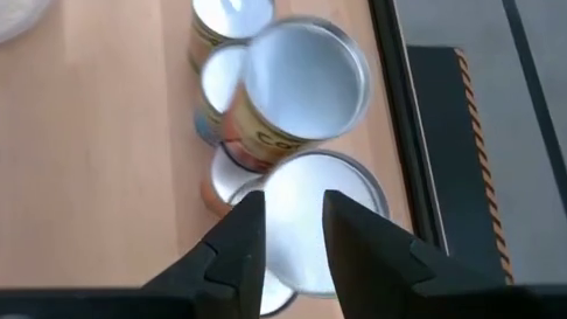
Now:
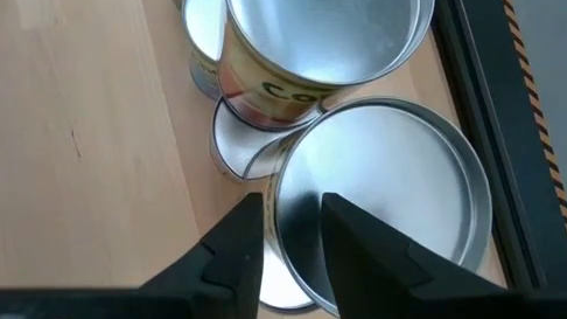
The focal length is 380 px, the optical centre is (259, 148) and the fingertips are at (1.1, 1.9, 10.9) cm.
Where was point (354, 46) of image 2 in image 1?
[320, 115]
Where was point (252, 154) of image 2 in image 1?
[237, 187]
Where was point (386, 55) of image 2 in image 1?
[340, 124]
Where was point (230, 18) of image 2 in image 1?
[241, 83]
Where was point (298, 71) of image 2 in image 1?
[281, 127]
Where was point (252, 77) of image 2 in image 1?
[250, 127]
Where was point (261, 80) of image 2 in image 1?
[256, 129]
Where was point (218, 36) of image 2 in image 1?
[227, 95]
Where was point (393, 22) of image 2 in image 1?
[346, 105]
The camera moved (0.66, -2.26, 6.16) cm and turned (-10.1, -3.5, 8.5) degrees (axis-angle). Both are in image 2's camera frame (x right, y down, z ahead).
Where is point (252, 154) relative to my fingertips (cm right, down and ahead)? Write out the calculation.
In image 1: (237, 187)
Lens distortion: small
Without the rotation = (237, 187) rotated by (10.1, 3.5, -8.5) degrees = (261, 121)
Parallax in y = 121 - 154 = -33 px
Pixels from centre = 121 - 148 = -27 px
Depth = (focal length × move down - pixels from centre × move ahead) / parallax = (380 × (-2.26) - (-27) × 6.16) / (-33) = (-858.8 - (-166.32)) / (-33) = -692.48 / (-33) = 21.0 cm
Right of the camera = (x - centre x) × depth / focal length = (252 - 259) × 21.0 / 380 = -0.4 cm
Down from the camera = (y - centre y) × depth / focal length = (154 - 148) × 21.0 / 380 = 0.3 cm
Offset = (right, down, depth) - fingertips = (-0.4, 0.3, 21.0) - (1.1, 1.9, 10.9) = (-1.5, -1.6, 10.1) cm
Between the fingers? no
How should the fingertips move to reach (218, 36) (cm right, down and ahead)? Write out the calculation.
In image 1: (227, 95)
Lens distortion: small
Without the rotation = (227, 95) rotated by (10.1, 3.5, -8.5) degrees = (237, 29)
Parallax in x = 237 - 218 = 19 px
Pixels from centre = 237 - 259 = -22 px
Depth = (focal length × move right - pixels from centre × move ahead) / parallax = (380 × 0.66 - (-22) × 6.16) / 19 = (250.8 - (-135.52)) / 19 = 386.32 / 19 = 20.3 cm
Right of the camera = (x - centre x) × depth / focal length = (218 - 259) × 20.3 / 380 = -2.2 cm
Down from the camera = (y - centre y) × depth / focal length = (36 - 148) × 20.3 / 380 = -6.0 cm
Offset = (right, down, depth) - fingertips = (-2.2, -6.0, 20.3) - (1.1, 1.9, 10.9) = (-3.3, -7.9, 9.4) cm
Between the fingers? no
